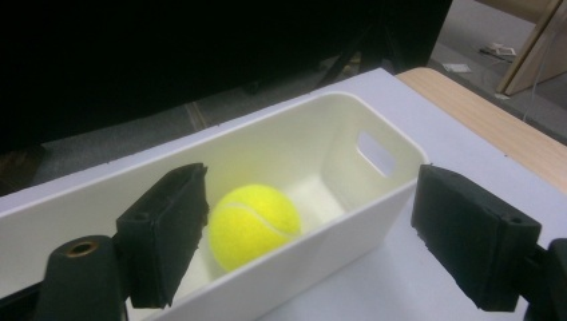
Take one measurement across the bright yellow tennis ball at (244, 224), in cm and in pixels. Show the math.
Actual size ≈ 6.3 cm
Edges: (209, 242), (290, 201)
Size in the image = √((290 - 209)² + (242 - 201)²) = 91 px
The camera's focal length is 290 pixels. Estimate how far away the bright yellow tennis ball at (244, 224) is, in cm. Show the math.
Distance = focal length · actual size / size in the image = 290 · 6.3 / 91 = 20.1 cm
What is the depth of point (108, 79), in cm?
101.1
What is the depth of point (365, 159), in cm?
23.8
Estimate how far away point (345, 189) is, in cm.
26.7
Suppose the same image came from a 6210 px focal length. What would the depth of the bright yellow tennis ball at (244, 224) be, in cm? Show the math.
Distance = focal length · actual size / size in the image = 6210 · 6.3 / 91 = 429.9 cm
